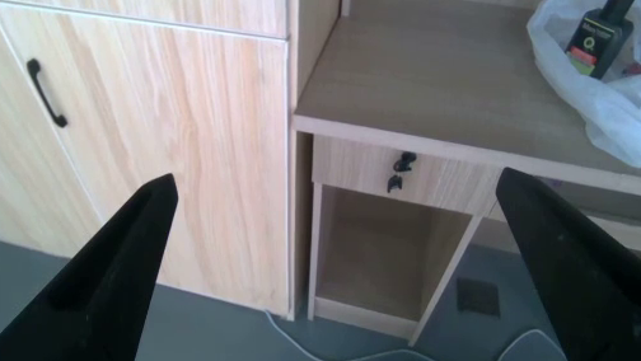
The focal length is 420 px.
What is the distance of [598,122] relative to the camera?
1.932 feet

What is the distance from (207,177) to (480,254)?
34.00 inches

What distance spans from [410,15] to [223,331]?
86.3 cm

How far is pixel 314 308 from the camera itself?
3.507 ft

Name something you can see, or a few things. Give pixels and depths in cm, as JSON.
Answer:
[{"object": "bag", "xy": [620, 61], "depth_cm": 68.8}]

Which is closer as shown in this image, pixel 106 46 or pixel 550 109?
pixel 106 46

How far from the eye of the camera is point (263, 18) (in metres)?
0.516

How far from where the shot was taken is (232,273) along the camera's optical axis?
3.101 feet

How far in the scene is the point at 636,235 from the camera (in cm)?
63.8

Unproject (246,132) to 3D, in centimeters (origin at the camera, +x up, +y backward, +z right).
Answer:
(7.3, -64.7, -11.5)

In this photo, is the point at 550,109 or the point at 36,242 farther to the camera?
the point at 36,242

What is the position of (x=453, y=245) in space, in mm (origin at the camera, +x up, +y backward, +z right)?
(-125, -798, 250)

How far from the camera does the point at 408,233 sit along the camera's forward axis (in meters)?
1.159

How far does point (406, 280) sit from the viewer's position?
106.7 centimetres

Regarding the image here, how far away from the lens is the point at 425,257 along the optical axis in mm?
1055

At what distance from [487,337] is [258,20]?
96.9cm

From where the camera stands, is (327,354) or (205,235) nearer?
(205,235)

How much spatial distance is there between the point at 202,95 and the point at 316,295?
23.70 inches
